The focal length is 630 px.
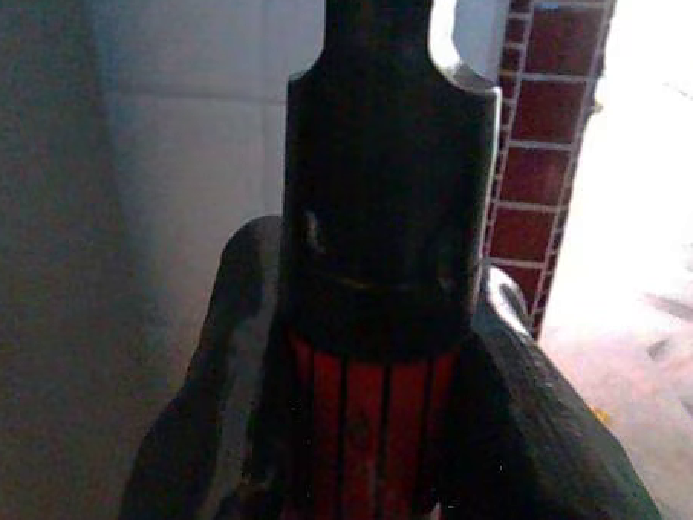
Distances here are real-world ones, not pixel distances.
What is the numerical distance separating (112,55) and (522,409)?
50.7 cm

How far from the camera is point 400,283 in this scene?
0.065 meters

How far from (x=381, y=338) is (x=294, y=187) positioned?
1.9 cm

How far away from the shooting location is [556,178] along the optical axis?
0.467 meters

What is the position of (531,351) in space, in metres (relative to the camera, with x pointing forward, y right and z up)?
(0.074, 0.022, -0.011)

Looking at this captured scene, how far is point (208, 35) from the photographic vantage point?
0.474m

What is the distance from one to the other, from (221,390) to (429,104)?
0.112ft

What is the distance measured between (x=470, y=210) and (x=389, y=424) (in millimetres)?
26

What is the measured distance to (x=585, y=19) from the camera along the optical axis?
407mm

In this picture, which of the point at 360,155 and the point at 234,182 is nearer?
the point at 360,155

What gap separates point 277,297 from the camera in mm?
75

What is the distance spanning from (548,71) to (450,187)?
40.6cm

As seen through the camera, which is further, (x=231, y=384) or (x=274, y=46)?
(x=274, y=46)

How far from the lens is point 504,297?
0.278ft

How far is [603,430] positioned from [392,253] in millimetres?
29

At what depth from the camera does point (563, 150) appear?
455mm

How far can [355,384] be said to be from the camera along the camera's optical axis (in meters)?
0.069

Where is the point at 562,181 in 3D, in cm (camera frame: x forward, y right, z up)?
(46.7, 15.8, 5.8)

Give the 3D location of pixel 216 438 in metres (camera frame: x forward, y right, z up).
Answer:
(0.057, -0.012, -0.016)

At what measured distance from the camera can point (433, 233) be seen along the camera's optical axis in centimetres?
6.4

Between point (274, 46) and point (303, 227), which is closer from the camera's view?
point (303, 227)
